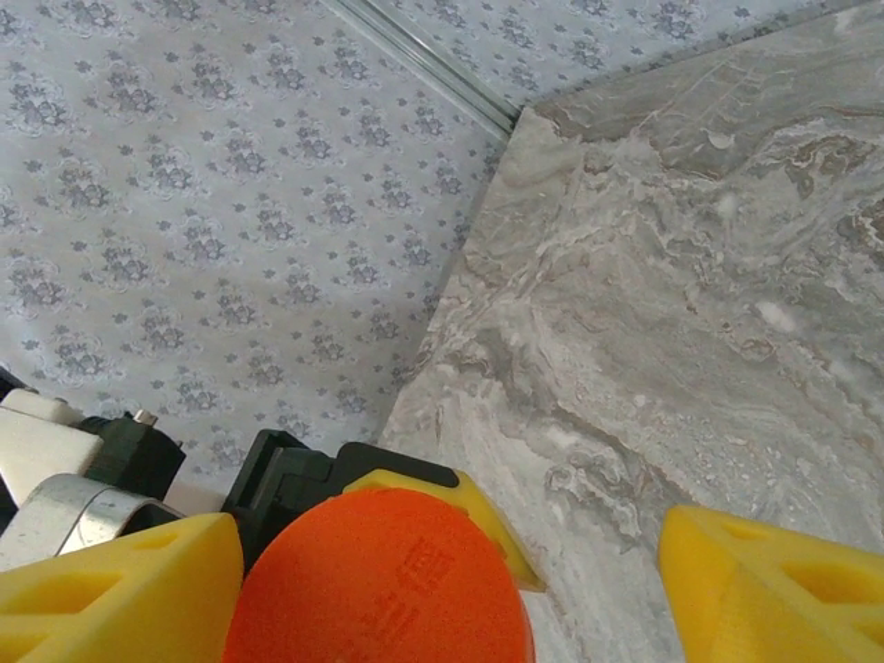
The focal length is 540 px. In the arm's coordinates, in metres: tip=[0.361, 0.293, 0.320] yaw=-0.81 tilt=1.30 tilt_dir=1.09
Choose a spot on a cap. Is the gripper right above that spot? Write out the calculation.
Cap: at (380, 582)
Going straight down, the gripper lands at: (450, 536)
Gap right in the picture: about -0.005 m
Gap up in the picture: about -0.008 m
Picture right, in the arm's axes = (cos(yaw), sin(yaw)) = (cos(-0.81), sin(-0.81)) = (0.689, -0.724)
Picture up, in the arm's axes = (-sin(yaw), cos(yaw)) = (0.724, 0.689)
Move = gap right * picture right + gap up * picture up = -0.005 * (0.689, -0.724) + (-0.008) * (0.724, 0.689) = (-0.009, -0.002) m
New position = tip + move = (0.361, 0.293) + (-0.009, -0.002) = (0.352, 0.291) m
Distance to move = sqrt((-0.009)^2 + (-0.002)^2) = 0.009 m
Lined up (within 0.02 m)? 0.009 < 0.02, so yes
